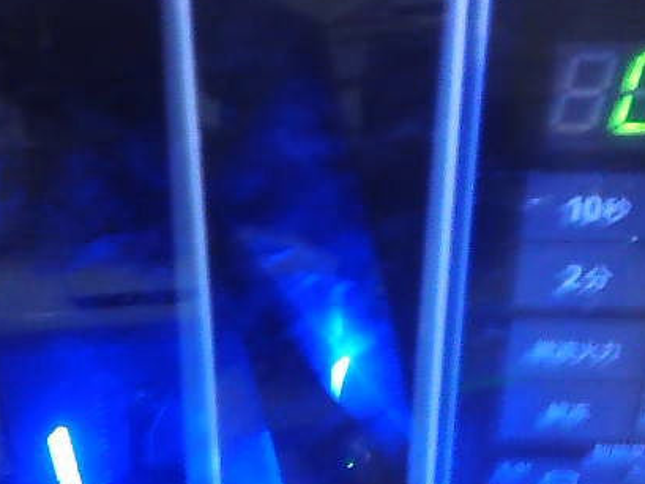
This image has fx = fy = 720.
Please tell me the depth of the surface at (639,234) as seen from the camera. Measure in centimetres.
Depth: 13.5 centimetres.
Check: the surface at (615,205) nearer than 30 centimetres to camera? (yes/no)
Yes
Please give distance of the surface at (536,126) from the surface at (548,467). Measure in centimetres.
It comes to 7.5 centimetres.
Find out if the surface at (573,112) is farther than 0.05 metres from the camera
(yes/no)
Yes
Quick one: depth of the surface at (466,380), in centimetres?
Estimated at 14.9 centimetres.
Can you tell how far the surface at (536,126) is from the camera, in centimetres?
12.8 centimetres.
